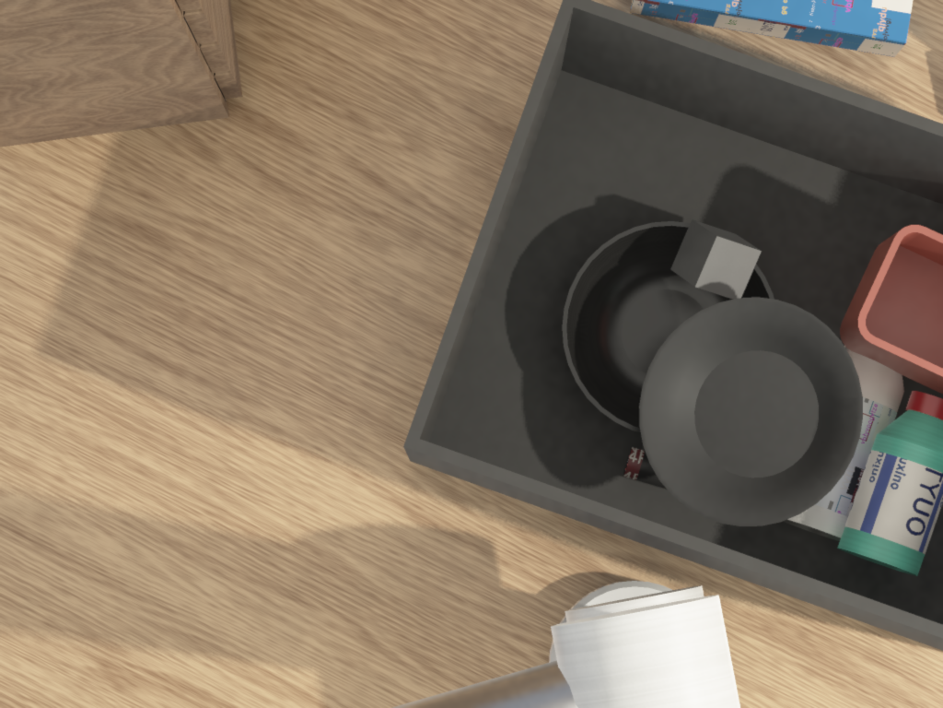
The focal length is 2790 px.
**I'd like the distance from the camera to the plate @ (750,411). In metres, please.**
1.84 m

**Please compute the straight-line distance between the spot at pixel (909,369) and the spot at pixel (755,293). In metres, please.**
0.13 m

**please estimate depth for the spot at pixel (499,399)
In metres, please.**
1.93 m

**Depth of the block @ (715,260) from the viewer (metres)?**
1.86 m

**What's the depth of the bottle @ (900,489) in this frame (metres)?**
1.84 m

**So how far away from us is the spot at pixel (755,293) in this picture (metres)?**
1.91 m

